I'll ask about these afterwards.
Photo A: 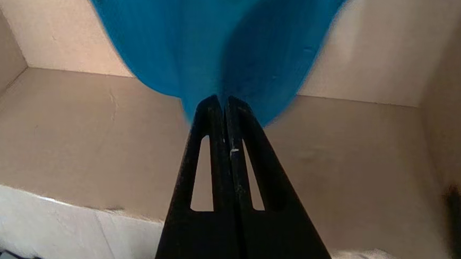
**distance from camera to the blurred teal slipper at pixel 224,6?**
165 millimeters.

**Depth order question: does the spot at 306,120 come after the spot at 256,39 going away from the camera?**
Yep.

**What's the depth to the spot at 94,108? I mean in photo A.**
235 millimeters.

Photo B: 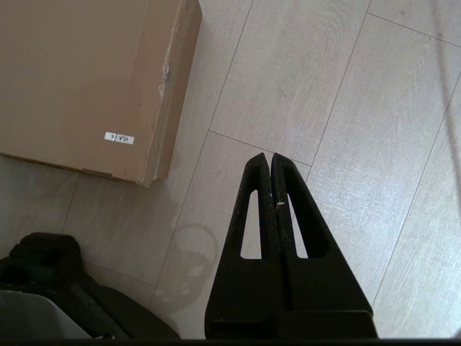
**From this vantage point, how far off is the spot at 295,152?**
535 millimeters.

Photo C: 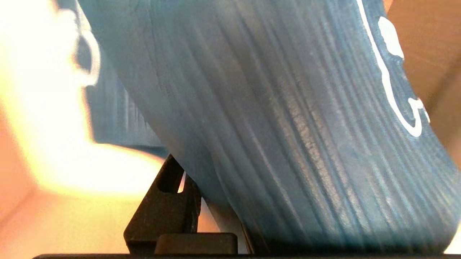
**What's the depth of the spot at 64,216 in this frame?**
216 millimeters.

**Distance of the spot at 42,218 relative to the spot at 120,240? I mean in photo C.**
75 millimeters.

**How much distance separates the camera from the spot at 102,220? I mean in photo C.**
218 millimeters.

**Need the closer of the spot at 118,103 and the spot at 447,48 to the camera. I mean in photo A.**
The spot at 447,48.

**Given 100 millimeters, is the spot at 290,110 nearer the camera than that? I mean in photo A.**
Nope.

